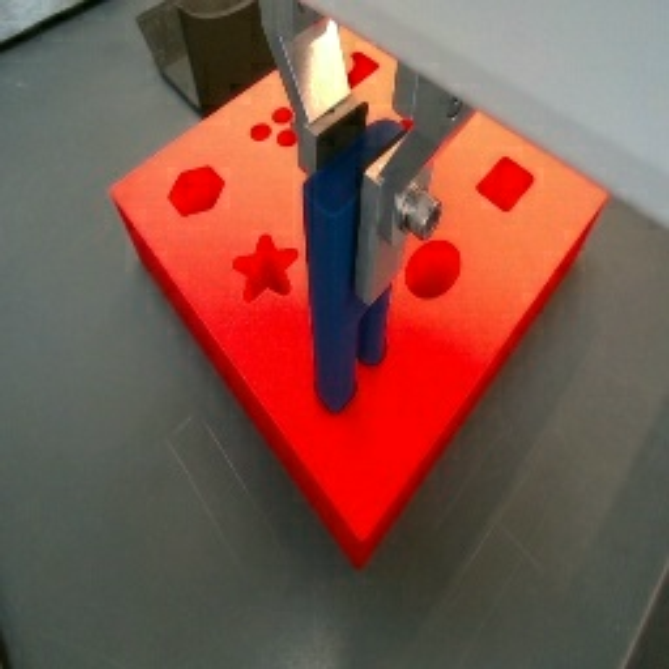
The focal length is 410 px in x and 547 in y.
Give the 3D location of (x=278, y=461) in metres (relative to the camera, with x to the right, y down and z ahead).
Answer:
(-0.028, 0.054, 0.236)

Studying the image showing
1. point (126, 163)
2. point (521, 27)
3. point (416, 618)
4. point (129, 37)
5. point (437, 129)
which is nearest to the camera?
point (521, 27)

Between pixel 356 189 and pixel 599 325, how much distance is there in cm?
22.7

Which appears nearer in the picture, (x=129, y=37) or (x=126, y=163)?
(x=126, y=163)

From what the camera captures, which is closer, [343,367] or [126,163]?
[343,367]

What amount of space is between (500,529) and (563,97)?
0.640 feet

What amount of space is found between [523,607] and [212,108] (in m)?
0.368

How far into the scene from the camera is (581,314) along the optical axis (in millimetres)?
272

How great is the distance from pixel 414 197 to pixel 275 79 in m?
0.240

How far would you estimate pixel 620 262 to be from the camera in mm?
290

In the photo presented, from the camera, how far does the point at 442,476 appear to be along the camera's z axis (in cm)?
23.0

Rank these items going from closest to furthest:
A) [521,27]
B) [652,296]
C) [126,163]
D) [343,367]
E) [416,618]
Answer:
[521,27] < [343,367] < [416,618] < [652,296] < [126,163]

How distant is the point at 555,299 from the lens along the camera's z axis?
0.278 metres

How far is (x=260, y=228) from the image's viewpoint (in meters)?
0.245

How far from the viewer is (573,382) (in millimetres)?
252

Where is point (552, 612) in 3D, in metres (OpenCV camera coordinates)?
(0.112, 0.102, 0.200)

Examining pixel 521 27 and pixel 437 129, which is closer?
pixel 521 27

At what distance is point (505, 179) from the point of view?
10.72 inches

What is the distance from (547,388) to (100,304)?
11.86 inches

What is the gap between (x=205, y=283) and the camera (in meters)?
0.229

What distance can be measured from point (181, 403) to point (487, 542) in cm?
18.6

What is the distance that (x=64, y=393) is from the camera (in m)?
0.259

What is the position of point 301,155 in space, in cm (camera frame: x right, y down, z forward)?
(-0.8, -4.3, 13.0)
